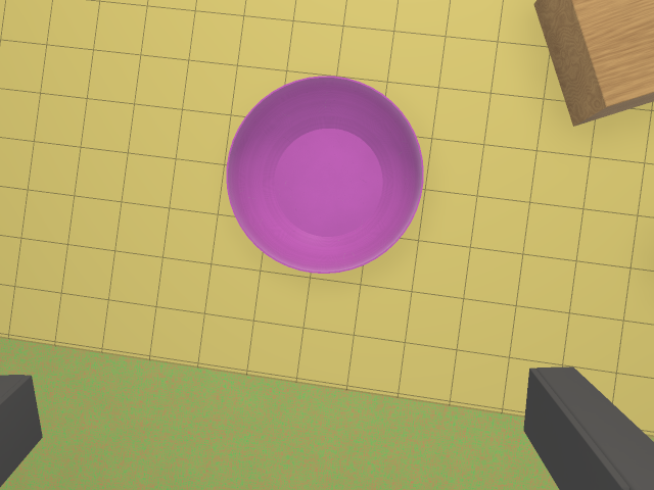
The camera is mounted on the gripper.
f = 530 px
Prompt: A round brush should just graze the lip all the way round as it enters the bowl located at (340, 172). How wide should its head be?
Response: ~14.9 centimetres

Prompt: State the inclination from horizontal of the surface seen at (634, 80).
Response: ~0°

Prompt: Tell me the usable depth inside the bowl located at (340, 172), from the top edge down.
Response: ~4.9 centimetres

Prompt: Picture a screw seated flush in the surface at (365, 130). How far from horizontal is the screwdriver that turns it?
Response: ~50°

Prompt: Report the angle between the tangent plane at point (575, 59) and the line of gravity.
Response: ~0°

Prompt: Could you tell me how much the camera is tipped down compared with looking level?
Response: ~86°

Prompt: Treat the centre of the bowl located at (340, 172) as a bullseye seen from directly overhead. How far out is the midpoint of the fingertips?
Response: ~9.0 centimetres

